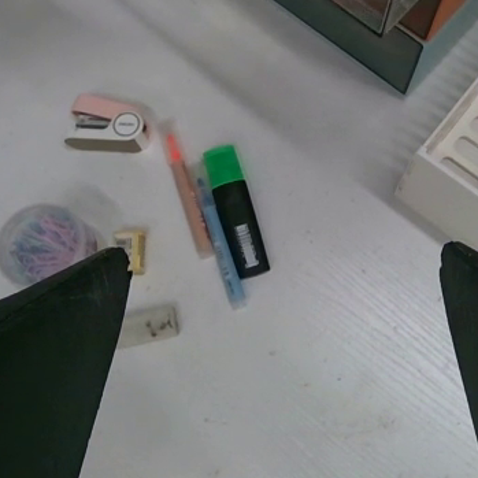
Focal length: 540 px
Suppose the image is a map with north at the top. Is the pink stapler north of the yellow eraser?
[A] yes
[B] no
A
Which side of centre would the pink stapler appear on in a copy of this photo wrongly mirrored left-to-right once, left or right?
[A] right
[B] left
A
